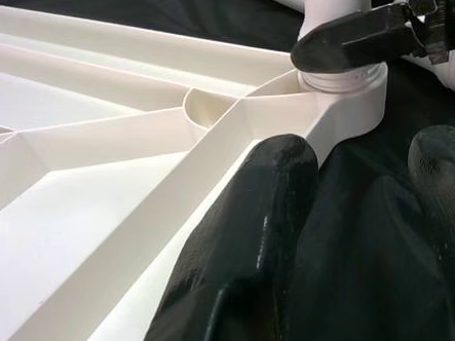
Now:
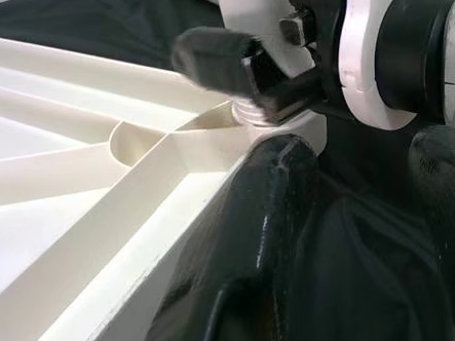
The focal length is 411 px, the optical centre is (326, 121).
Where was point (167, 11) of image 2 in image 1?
out of view
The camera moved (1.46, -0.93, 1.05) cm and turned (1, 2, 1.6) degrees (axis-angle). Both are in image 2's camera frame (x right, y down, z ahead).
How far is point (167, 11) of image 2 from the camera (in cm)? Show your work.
Same point in image 1: out of view, so can't triangulate
Depth ≈ 42.6 cm
